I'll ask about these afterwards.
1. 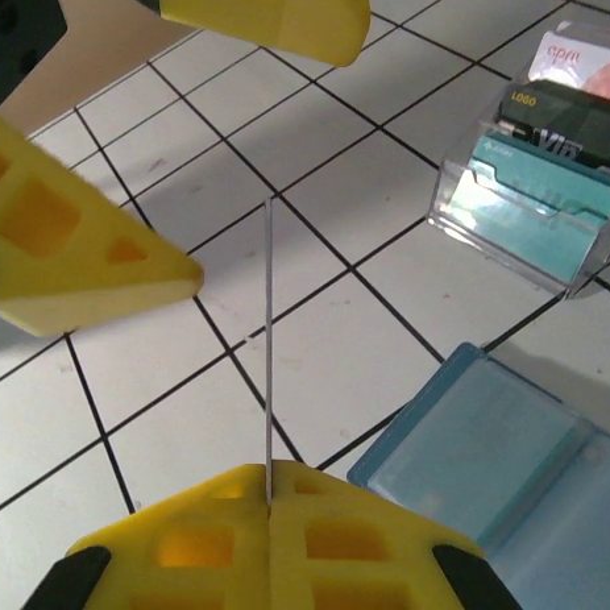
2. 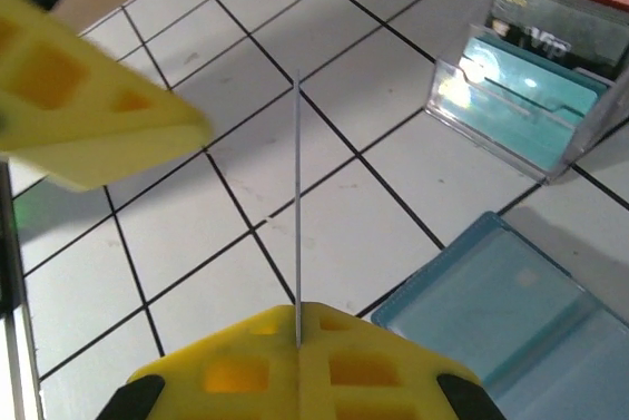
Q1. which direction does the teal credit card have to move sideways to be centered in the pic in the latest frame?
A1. left

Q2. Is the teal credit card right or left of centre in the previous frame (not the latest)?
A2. right

